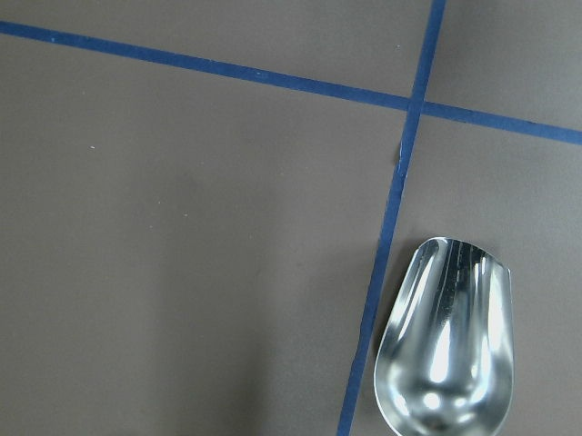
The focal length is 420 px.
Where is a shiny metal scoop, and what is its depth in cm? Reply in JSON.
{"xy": [443, 371], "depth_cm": 31.1}
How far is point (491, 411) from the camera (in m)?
0.301
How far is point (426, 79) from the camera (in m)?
0.320
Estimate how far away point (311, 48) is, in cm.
32.2
